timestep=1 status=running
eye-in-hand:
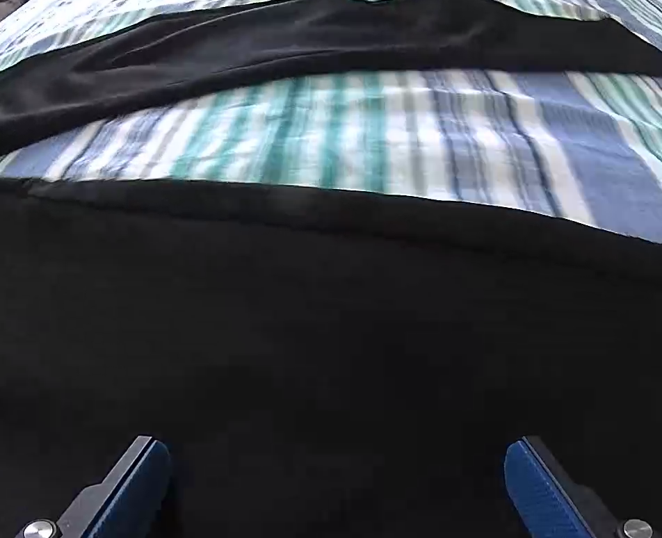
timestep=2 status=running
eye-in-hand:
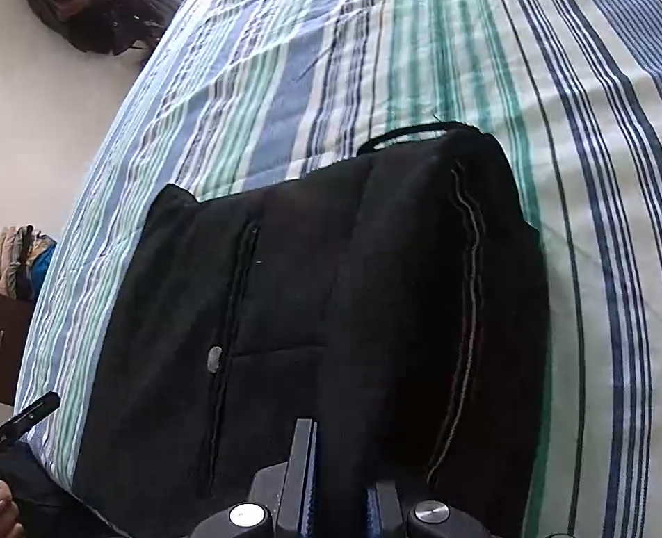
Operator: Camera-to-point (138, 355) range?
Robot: 23.3 cm or so.
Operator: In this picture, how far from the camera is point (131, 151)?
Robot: The camera is 67.8 cm from point (131, 151).
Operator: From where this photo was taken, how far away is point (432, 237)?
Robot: Estimated at 13.3 cm.
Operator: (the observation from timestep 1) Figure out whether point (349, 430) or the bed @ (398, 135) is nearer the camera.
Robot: Closer: point (349, 430)
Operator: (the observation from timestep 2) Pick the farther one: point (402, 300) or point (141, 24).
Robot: point (141, 24)
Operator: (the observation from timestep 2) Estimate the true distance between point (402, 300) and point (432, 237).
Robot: Approximately 2.5 cm.
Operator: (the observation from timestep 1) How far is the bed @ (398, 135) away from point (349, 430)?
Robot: Roughly 13.9 cm in a straight line.
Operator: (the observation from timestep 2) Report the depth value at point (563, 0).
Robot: Somewhere near 25.1 cm.
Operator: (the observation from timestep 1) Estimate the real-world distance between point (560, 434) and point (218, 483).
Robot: Approximately 9.3 cm.
